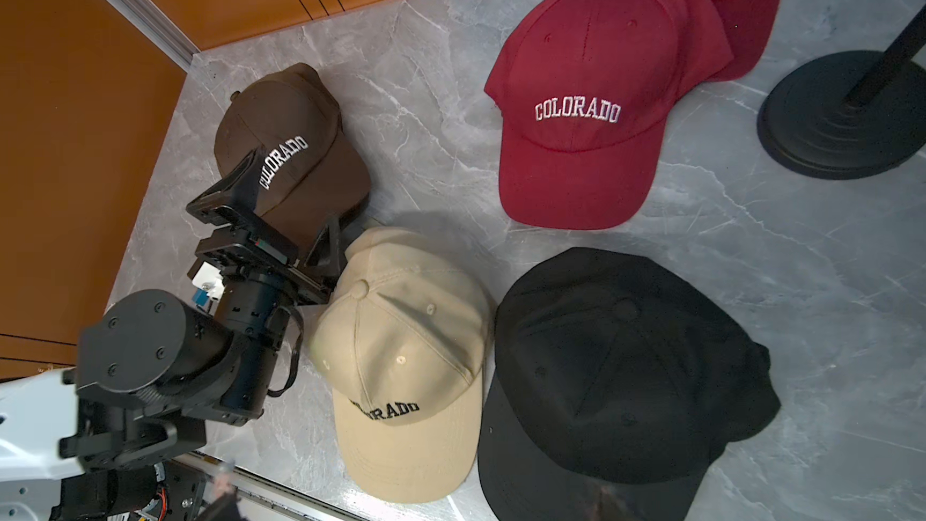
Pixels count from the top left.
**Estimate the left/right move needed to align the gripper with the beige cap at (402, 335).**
Estimate: 15 millimetres left.

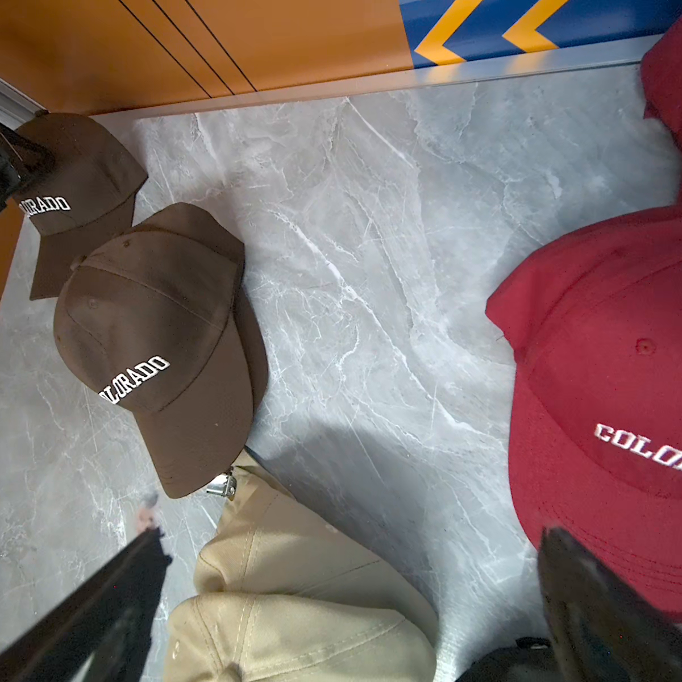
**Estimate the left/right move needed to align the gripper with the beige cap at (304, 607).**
Estimate: 28 millimetres left.

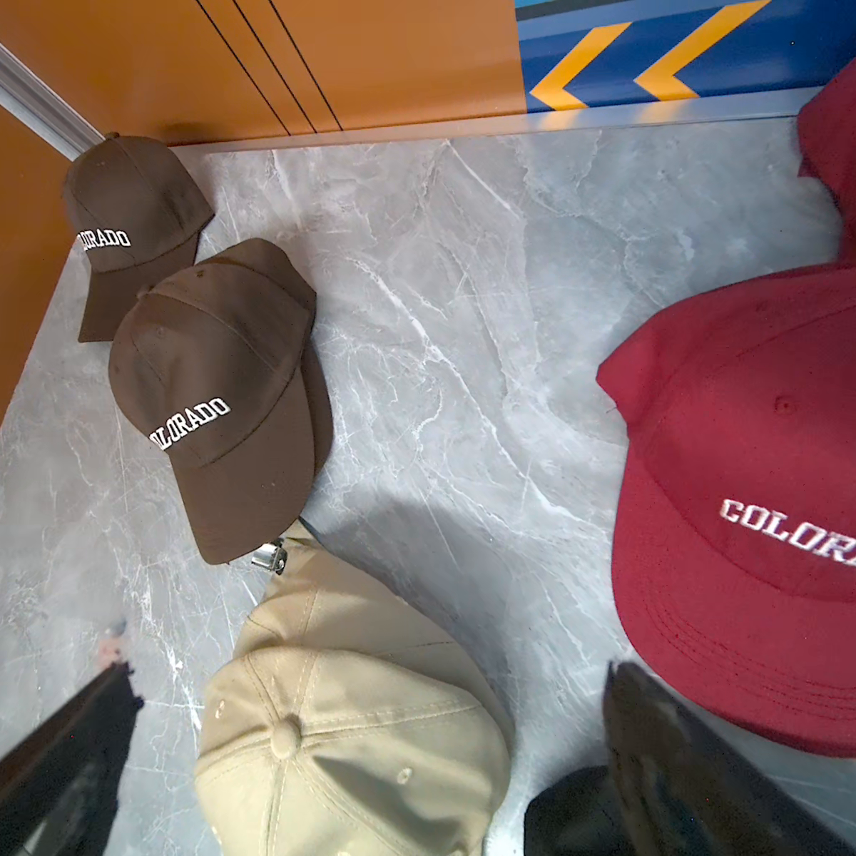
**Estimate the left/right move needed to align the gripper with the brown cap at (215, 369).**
Estimate: 124 millimetres left.

